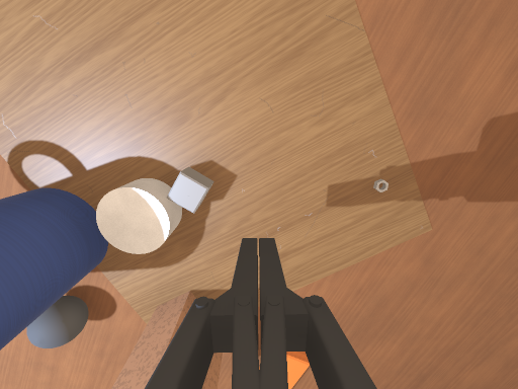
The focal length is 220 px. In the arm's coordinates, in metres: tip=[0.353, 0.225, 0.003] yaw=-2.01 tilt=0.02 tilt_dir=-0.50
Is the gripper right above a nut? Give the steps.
Nut: at (383, 186)
Going straight down, the gripper lands at: (257, 209)
Offset right in the image ~ 0.109 m
Offset up in the image ~ 0.020 m
Image right, in the arm's axes = (cos(yaw), sin(yaw)) = (cos(-2.01), sin(-2.01)) = (-0.425, -0.905)
Image up, in the arm's axes = (-sin(yaw), cos(yaw)) = (0.905, -0.425)
Move = offset right * image right + offset up * image up = 0.109 * (-0.425, -0.905) + 0.020 * (0.905, -0.425) = (-0.028, -0.107) m
New position = tip + move = (0.353, 0.225) + (-0.028, -0.107) = (0.325, 0.118) m
Distance to move = sqrt((-0.028)**2 + (-0.107)**2) = 0.111 m
Lined up (within 0.02 m)? 0.111 >= 0.02, so no
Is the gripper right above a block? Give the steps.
Block: at (189, 189)
Going straight down, the gripper lands at: (257, 209)
Offset right in the image ~ -0.052 m
Offset up in the image ~ 0.025 m
Image right, in the arm's axes = (cos(yaw), sin(yaw)) = (cos(-2.01), sin(-2.01)) = (-0.425, -0.905)
Image up, in the arm's axes = (-sin(yaw), cos(yaw)) = (0.905, -0.425)
Move = offset right * image right + offset up * image up = -0.052 * (-0.425, -0.905) + 0.025 * (0.905, -0.425) = (0.045, 0.036) m
New position = tip + move = (0.353, 0.225) + (0.045, 0.036) = (0.398, 0.261) m
Distance to move = sqrt(0.045**2 + 0.036**2) = 0.058 m
Lined up (within 0.02 m)? 0.058 >= 0.02, so no
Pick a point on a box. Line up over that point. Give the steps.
Box: at (158, 343)
Going straight down, the gripper lands at: (257, 209)
Offset right in the image ~ -0.079 m
Offset up in the image ~ -0.091 m
Image right, in the arm's axes = (cos(yaw), sin(yaw)) = (cos(-2.01), sin(-2.01)) = (-0.425, -0.905)
Image up, in the arm's axes = (-sin(yaw), cos(yaw)) = (0.905, -0.425)
Move = offset right * image right + offset up * image up = -0.079 * (-0.425, -0.905) + (-0.091) * (0.905, -0.425) = (-0.049, 0.110) m
New position = tip + move = (0.353, 0.225) + (-0.049, 0.110) = (0.304, 0.335) m
Distance to move = sqrt((-0.049)**2 + 0.110**2) = 0.120 m
Already lined up (within 0.02 m)? 0.120 >= 0.02, so no
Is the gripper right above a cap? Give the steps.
Cap: at (138, 216)
Going straight down, the gripper lands at: (257, 209)
Offset right in the image ~ -0.091 m
Offset up in the image ~ 0.007 m, ignoring height (the point only appears below the landing spot because of the viewpoint)
Image right, in the arm's axes = (cos(yaw), sin(yaw)) = (cos(-2.01), sin(-2.01)) = (-0.425, -0.905)
Image up, in the arm's axes = (-sin(yaw), cos(yaw)) = (0.905, -0.425)
Move = offset right * image right + offset up * image up = -0.091 * (-0.425, -0.905) + 0.007 * (0.905, -0.425) = (0.045, 0.079) m
New position = tip + move = (0.353, 0.225) + (0.045, 0.079) = (0.398, 0.304) m
Distance to move = sqrt(0.045**2 + 0.079**2) = 0.091 m
Lined up (within 0.02 m)? 0.091 >= 0.02, so no
